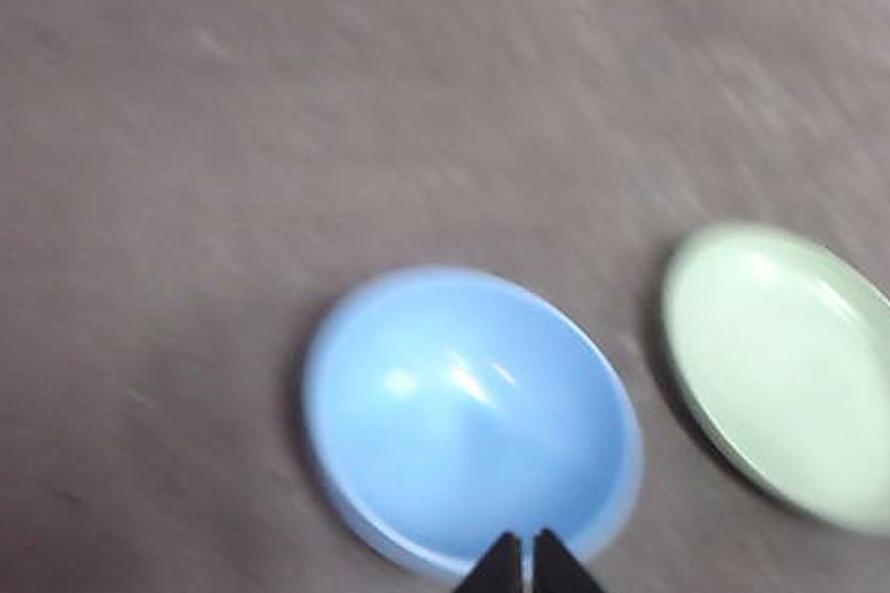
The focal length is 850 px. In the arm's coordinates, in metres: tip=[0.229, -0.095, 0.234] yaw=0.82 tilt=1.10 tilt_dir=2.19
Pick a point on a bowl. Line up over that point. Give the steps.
Bowl: at (472, 418)
Spot straight below the gripper: below the picture
Offset right in the picture ≈ 0.048 m
Offset up in the picture ≈ 0.168 m
Picture right, in the arm's axes = (cos(yaw), sin(yaw)) = (cos(0.82), sin(0.82)) = (0.682, 0.731)
Picture up, in the arm's axes = (-sin(yaw), cos(yaw)) = (-0.731, 0.682)
Move = offset right · picture right + offset up · picture up = 0.048 · (0.682, 0.731) + 0.168 · (-0.731, 0.682) = (-0.090, 0.150) m
Goal = tip + move = (0.229, -0.095) + (-0.090, 0.150) = (0.139, 0.055) m
Distance to move = √((-0.090)² + 0.150²) = 0.175 m
Lined up before moving (within 0.02 m)? 0.175 ≥ 0.02, so no
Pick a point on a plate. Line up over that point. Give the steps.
Plate: at (814, 373)
Spot straight below the gripper: below the picture
Offset right in the picture ≈ 0.265 m
Offset up in the picture ≈ 0.265 m
Picture right, in the arm's axes = (cos(yaw), sin(yaw)) = (cos(0.82), sin(0.82)) = (0.682, 0.731)
Picture up, in the arm's axes = (-sin(yaw), cos(yaw)) = (-0.731, 0.682)
Move = offset right · picture right + offset up · picture up = 0.265 · (0.682, 0.731) + 0.265 · (-0.731, 0.682) = (-0.013, 0.374) m
Goal = tip + move = (0.229, -0.095) + (-0.013, 0.374) = (0.216, 0.279) m
Distance to move = √((-0.013)² + 0.374²) = 0.374 m
Lined up before moving (within 0.02 m)? 0.374 ≥ 0.02, so no
